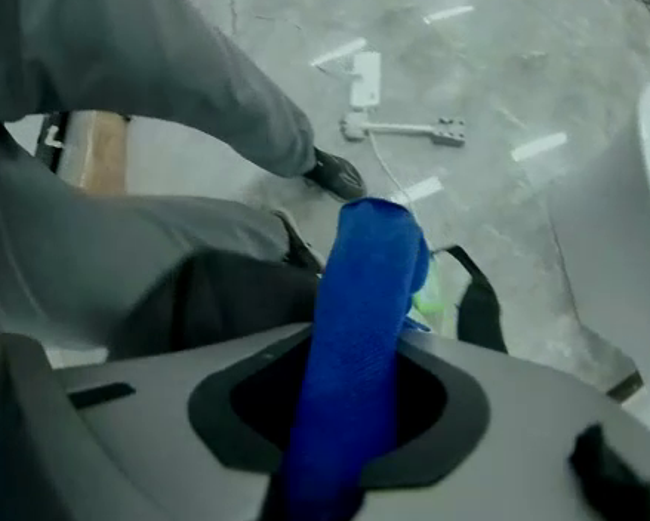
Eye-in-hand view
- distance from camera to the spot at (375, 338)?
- 3.4 in from the camera.
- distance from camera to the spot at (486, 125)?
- 19.9 in from the camera.
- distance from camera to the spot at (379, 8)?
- 21.5 in from the camera.
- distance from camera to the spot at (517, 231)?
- 20.4 in from the camera.
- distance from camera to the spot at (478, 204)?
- 21.3 in from the camera.
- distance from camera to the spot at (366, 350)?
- 3.3 in from the camera.
